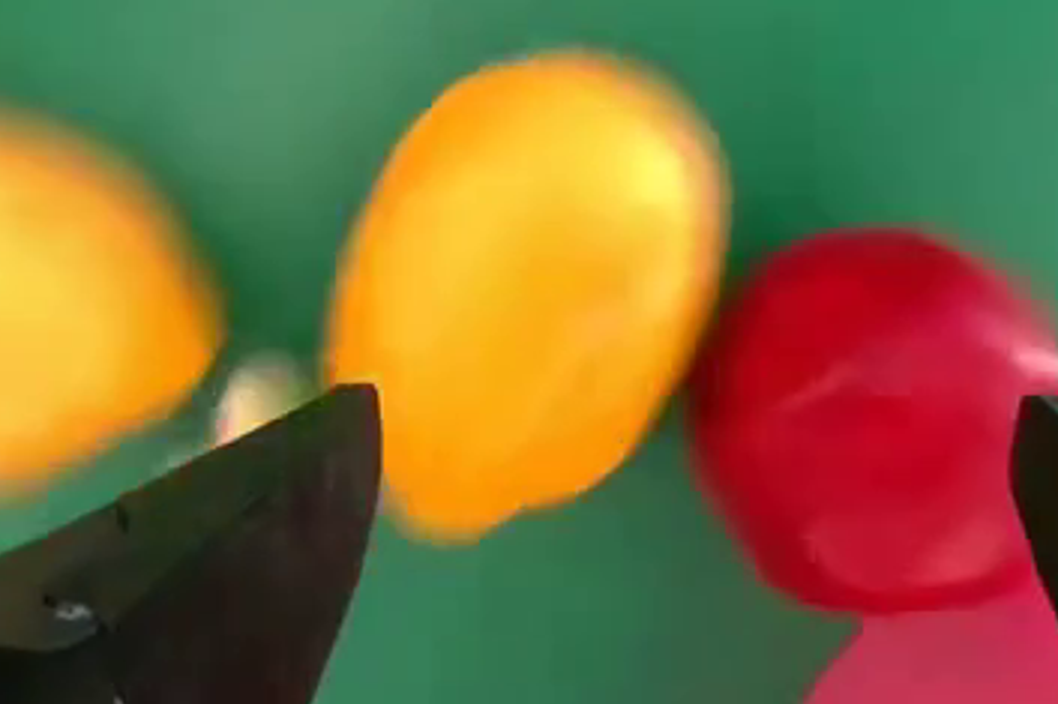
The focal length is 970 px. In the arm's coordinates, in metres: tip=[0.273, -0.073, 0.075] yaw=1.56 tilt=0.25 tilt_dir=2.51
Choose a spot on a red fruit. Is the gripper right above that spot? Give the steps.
Red fruit: at (879, 354)
Where the gripper would land: (616, 363)
Error right in the image ≈ 0.045 m
Error up in the image ≈ -0.003 m
Image right, in the arm's axes = (cos(yaw), sin(yaw)) = (cos(1.56), sin(1.56)) = (0.011, 1.000)
Image up, in the arm's axes = (-sin(yaw), cos(yaw)) = (-1.000, 0.011)
Move = error right × image right + error up × image up = 0.045 × (0.011, 1.000) + (-0.003) × (-1.000, 0.011) = (0.003, 0.045) m
New position = tip + move = (0.273, -0.073) + (0.003, 0.045) = (0.276, -0.028) m
Distance to move = √(0.003² + 0.045²) = 0.045 m
Lined up (within 0.02 m)? 0.045 ≥ 0.02, so no
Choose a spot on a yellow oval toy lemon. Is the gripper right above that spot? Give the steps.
Yellow oval toy lemon: at (531, 265)
Where the gripper would land: (616, 363)
Error right in the image ≈ -0.013 m
Error up in the image ≈ 0.015 m
Image right, in the arm's axes = (cos(yaw), sin(yaw)) = (cos(1.56), sin(1.56)) = (0.011, 1.000)
Image up, in the arm's axes = (-sin(yaw), cos(yaw)) = (-1.000, 0.011)
Move = error right × image right + error up × image up = -0.013 × (0.011, 1.000) + 0.015 × (-1.000, 0.011) = (-0.015, -0.013) m
New position = tip + move = (0.273, -0.073) + (-0.015, -0.013) = (0.258, -0.086) m
Distance to move = √((-0.015)² + (-0.013)²) = 0.01985 m
Lined up (within 0.02 m)? 0.01985 < 0.02, so yes
